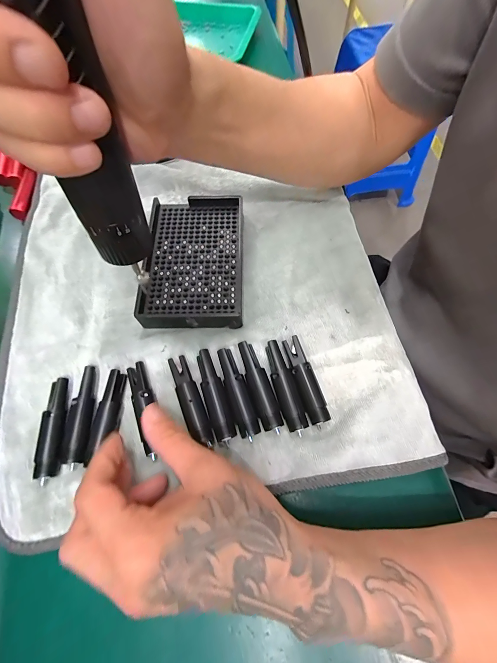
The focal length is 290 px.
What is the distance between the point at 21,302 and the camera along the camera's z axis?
27.0 cm

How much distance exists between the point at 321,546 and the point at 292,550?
0.017 metres

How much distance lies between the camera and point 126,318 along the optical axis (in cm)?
26.7

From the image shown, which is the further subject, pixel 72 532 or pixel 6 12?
pixel 72 532

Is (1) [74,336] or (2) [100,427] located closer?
(2) [100,427]

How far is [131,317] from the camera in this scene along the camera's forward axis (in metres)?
0.267

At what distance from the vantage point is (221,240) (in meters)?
0.286

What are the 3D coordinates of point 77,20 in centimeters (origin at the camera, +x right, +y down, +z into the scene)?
(-6.2, -11.3, 10.6)

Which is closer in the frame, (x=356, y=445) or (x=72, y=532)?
(x=72, y=532)

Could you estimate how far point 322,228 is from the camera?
0.301 m

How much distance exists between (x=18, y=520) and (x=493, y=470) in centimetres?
43.9

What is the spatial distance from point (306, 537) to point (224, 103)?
0.239 m

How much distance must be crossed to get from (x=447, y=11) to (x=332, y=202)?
15.1 centimetres

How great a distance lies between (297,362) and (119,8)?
208 millimetres

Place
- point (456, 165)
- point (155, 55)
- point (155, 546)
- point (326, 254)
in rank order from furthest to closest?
point (326, 254), point (456, 165), point (155, 546), point (155, 55)

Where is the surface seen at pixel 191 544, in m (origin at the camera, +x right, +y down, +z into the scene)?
(-0.027, 0.100, 0.137)

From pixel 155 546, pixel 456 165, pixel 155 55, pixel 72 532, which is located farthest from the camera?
pixel 456 165

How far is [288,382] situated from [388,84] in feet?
0.805

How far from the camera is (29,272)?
283mm

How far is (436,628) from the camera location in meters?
0.135

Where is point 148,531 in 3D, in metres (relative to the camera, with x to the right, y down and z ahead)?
(-0.047, 0.095, 0.137)

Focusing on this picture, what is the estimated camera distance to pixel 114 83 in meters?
0.123

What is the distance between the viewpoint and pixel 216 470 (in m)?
0.167
